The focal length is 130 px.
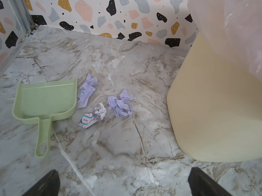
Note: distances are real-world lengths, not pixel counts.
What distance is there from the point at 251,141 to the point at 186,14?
1.389 feet

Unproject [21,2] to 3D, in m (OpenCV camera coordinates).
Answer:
(-0.341, -0.278, 0.400)

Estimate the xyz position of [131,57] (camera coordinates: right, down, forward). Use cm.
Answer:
(-0.2, -12.4, 43.7)

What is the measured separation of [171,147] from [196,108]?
0.108 metres

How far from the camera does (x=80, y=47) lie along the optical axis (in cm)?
42.0

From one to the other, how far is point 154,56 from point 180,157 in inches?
12.09

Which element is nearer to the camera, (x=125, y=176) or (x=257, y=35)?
(x=257, y=35)

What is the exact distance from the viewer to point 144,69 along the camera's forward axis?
414 mm

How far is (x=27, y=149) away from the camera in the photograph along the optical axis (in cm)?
23.2

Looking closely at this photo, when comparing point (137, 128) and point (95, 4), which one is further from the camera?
point (95, 4)

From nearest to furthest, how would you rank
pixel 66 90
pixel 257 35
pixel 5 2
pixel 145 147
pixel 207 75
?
pixel 257 35
pixel 207 75
pixel 145 147
pixel 66 90
pixel 5 2

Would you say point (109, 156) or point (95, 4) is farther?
point (95, 4)

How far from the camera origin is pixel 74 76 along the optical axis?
34.9cm

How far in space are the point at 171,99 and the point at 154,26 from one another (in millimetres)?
296

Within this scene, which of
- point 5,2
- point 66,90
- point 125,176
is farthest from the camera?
point 5,2

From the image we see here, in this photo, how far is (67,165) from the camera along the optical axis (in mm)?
231

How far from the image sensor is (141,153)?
268mm

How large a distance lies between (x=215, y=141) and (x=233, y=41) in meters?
0.138

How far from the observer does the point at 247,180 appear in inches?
10.95

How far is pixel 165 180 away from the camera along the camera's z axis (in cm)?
24.8

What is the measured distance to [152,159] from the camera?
0.871 ft

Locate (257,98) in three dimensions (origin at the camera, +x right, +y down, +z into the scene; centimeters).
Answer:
(12.2, 0.1, 13.6)

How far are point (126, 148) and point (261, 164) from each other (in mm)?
303
